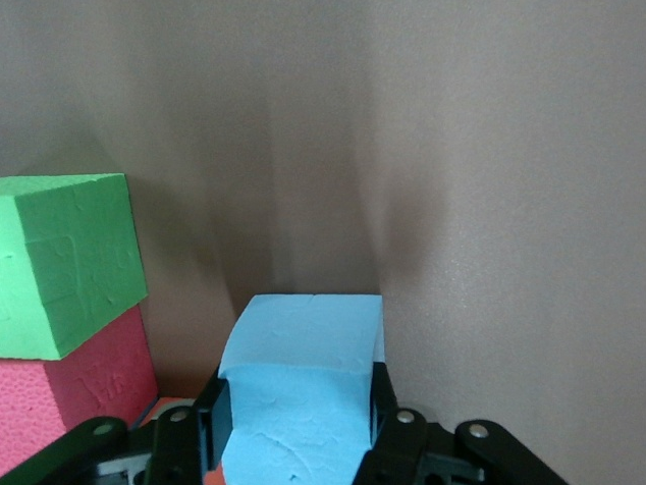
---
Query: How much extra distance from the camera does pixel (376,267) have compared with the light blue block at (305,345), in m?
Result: Something like 0.040m.
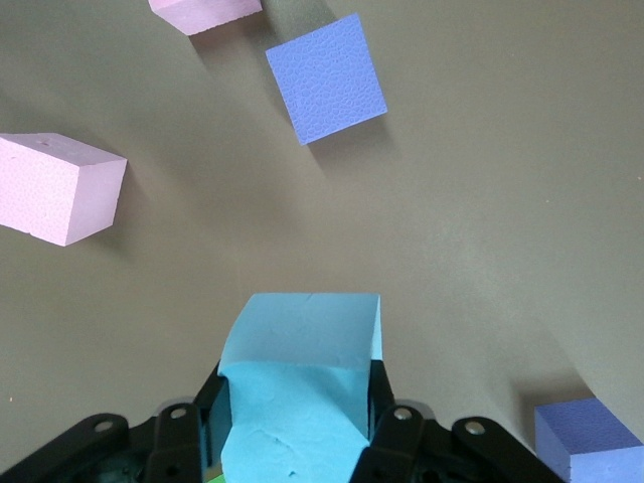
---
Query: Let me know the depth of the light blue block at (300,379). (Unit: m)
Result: 0.132m.
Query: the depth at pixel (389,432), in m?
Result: The camera is 0.106m from pixel (389,432).
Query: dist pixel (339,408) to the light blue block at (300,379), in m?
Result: About 0.017m apart.
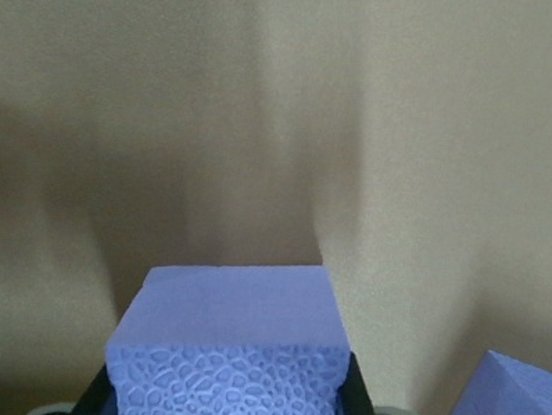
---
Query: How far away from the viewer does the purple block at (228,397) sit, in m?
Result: That's 0.136m.
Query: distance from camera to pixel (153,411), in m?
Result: It's about 0.134m away.
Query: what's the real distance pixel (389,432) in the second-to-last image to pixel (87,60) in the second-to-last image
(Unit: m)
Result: approx 0.336m
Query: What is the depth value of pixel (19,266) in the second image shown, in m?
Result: About 0.344m from the camera.
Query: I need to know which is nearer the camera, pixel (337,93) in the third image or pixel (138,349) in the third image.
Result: The closer one is pixel (138,349) in the third image.
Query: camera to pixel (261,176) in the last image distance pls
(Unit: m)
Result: Depth: 0.178m.
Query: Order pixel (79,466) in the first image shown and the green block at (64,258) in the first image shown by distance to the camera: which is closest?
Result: Pretty sure it's pixel (79,466) in the first image shown.
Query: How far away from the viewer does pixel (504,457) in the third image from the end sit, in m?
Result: The camera is 0.095m from pixel (504,457) in the third image from the end.
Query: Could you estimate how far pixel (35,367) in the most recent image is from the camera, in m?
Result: Close to 0.188m.
